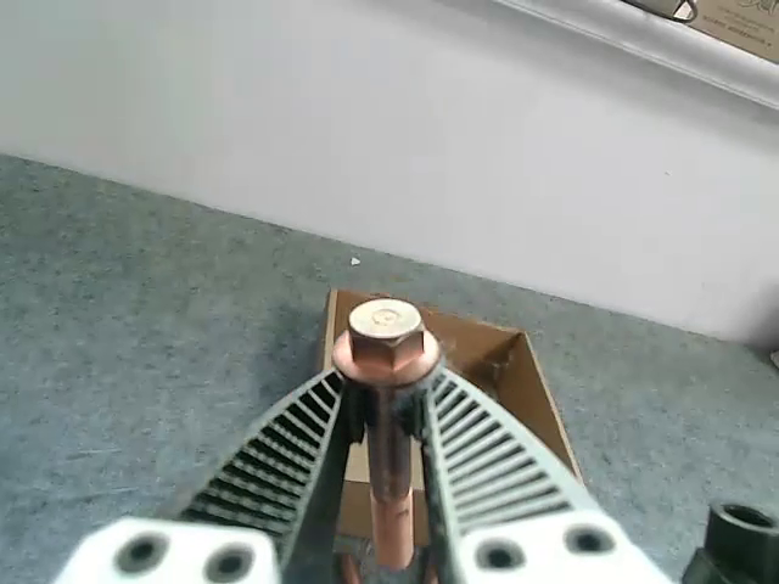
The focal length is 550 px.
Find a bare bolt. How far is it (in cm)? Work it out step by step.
Location: (385, 327)
Opposite edges: (351, 335), (424, 335)
Span in pixels = 424 - 351 = 73 px
Actual span ~ 1.4 cm
Depth = focal length * actual span / span in pixels = 550 * 1.4 / 73 = 10.5 cm
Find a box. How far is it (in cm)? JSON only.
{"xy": [493, 355], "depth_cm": 42.6}
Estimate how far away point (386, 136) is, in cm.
47.8
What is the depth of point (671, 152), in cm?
49.6
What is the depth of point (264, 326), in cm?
40.6
